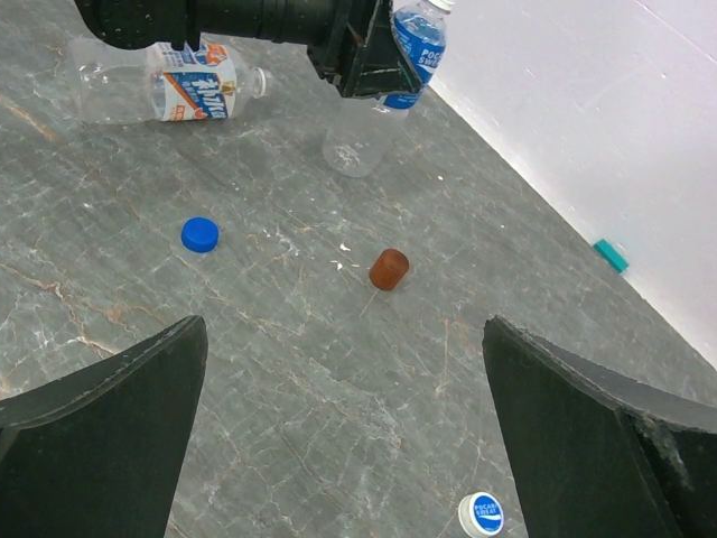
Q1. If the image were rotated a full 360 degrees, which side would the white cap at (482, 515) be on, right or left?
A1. right

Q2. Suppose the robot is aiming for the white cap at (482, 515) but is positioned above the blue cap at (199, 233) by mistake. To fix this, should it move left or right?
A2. right

